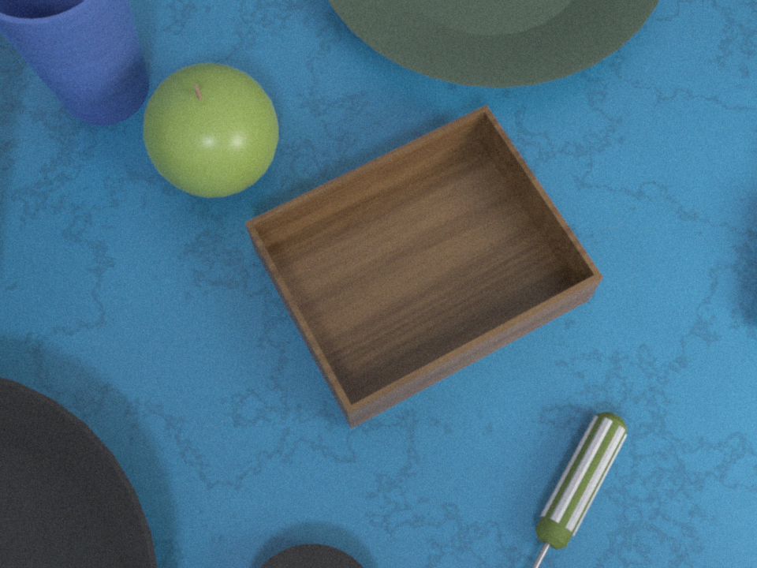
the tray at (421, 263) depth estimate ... 0.510 meters
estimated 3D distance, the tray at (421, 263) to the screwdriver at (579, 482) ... 0.145 meters
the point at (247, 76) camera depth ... 0.493 meters
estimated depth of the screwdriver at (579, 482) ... 0.453 meters
